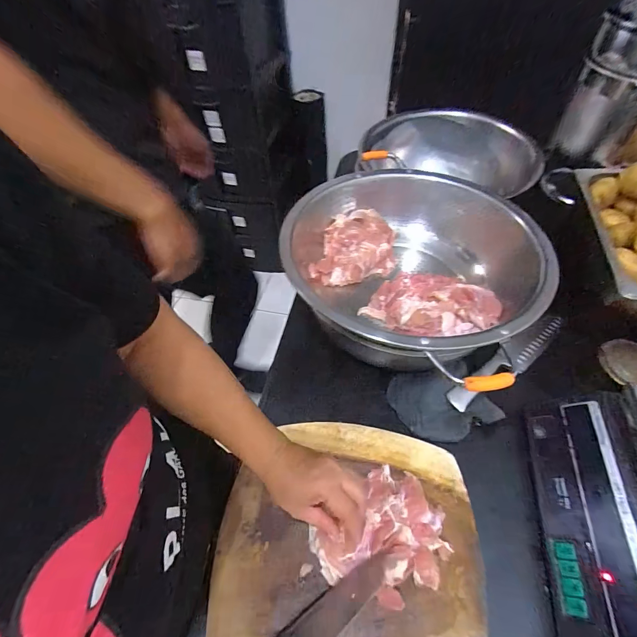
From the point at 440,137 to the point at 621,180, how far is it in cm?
33.7

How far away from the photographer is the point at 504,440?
47.3 centimetres

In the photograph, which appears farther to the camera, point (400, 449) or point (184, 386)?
point (400, 449)

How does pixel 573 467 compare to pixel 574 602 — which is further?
pixel 573 467

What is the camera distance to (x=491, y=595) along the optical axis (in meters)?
0.407

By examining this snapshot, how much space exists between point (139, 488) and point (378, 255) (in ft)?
1.650

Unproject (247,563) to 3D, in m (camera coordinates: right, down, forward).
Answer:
(-0.080, 0.278, 0.382)

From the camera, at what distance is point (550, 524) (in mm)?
393

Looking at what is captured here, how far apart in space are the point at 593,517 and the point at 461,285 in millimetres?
323

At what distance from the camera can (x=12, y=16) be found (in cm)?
56.2

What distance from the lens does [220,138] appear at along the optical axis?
119.2 cm

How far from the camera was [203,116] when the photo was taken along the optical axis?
1129 millimetres

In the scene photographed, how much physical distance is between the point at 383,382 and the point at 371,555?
232mm

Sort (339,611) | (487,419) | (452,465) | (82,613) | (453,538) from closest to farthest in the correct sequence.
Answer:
(82,613) → (339,611) → (453,538) → (452,465) → (487,419)

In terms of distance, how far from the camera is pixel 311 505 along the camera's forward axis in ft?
1.209

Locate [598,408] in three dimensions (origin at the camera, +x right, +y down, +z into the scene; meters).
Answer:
(0.346, 0.111, 0.416)

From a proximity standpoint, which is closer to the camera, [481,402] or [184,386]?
[184,386]

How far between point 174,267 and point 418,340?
432mm

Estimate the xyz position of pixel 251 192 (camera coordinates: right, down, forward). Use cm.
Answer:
(-27.0, -50.9, 136.2)

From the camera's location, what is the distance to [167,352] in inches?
13.10

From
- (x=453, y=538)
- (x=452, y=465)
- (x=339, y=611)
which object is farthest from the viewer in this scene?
(x=452, y=465)

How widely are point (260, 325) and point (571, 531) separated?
1.234 m

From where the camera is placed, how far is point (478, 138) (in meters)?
0.745
